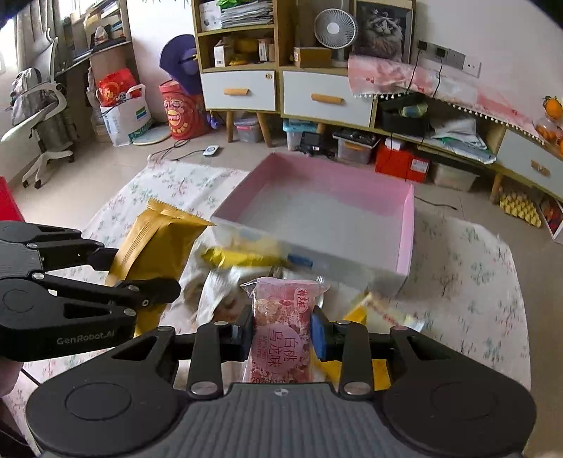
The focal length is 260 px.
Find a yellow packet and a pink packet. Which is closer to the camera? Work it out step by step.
Yellow packet: at (221, 258), depth ≈ 29.6 cm
Pink packet: at (282, 304), depth ≈ 12.8 cm
Comparison: 12.8 < 29.6
Closer to the camera: pink packet
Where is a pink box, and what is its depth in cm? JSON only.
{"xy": [343, 221], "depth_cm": 38.3}
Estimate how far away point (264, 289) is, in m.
0.13
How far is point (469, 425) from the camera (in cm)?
3.4
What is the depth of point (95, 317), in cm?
8.7
